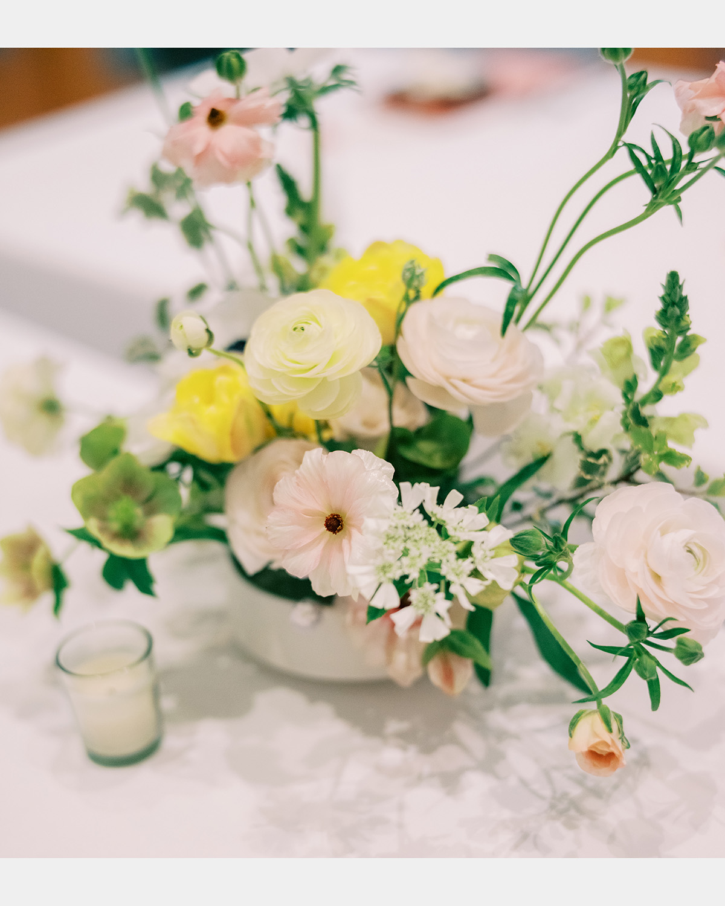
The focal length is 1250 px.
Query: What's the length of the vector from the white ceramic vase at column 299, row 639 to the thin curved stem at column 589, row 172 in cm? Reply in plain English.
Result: That's roughly 30.9 cm.
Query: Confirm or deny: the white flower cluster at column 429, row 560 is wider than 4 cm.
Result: yes
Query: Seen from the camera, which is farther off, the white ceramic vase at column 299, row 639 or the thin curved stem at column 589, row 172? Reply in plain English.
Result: The white ceramic vase sits farther back.
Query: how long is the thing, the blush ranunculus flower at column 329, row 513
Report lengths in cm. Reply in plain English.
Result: Looks like 6.4 cm.
